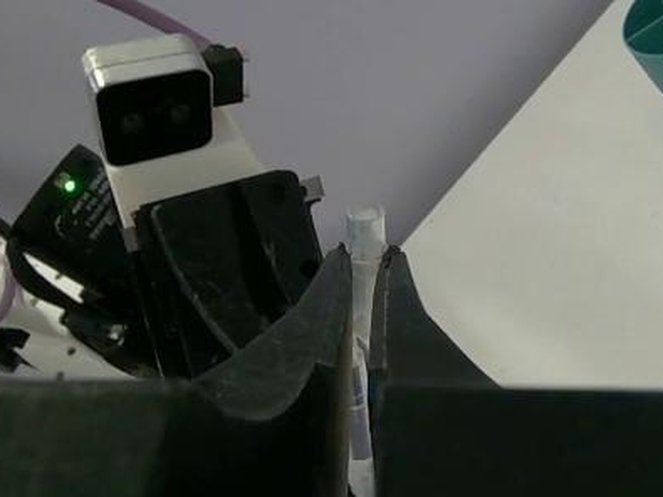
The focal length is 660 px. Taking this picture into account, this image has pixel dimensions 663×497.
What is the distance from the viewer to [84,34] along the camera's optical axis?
684 millimetres

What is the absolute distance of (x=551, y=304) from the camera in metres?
0.564

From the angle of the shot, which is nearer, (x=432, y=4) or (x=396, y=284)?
(x=396, y=284)

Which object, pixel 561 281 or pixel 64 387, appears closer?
pixel 64 387

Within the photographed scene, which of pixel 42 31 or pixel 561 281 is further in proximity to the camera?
pixel 42 31

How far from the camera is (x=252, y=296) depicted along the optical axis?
0.788 ft

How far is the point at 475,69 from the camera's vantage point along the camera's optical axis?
0.824m

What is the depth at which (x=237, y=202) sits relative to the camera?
252mm

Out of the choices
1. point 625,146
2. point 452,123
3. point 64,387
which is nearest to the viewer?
point 64,387

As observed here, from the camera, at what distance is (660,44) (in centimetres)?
53.0

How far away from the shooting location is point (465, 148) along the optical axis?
2.805 ft

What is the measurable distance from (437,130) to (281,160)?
0.679ft

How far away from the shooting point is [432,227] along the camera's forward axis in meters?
0.783

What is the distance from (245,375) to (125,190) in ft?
0.618

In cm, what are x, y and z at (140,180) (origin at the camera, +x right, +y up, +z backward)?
(-7.2, 2.6, -25.6)

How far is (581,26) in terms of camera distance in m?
0.848

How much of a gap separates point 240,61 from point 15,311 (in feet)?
0.985

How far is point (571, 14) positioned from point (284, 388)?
0.894 m

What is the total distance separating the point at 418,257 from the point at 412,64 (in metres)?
0.241

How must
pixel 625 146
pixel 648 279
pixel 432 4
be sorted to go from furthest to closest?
pixel 432 4
pixel 625 146
pixel 648 279

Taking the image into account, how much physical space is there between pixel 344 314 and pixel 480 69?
78.3cm

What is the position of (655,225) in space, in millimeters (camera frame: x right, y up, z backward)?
(267, 18, -522)

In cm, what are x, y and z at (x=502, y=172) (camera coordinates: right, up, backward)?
(19.6, 8.8, -73.8)
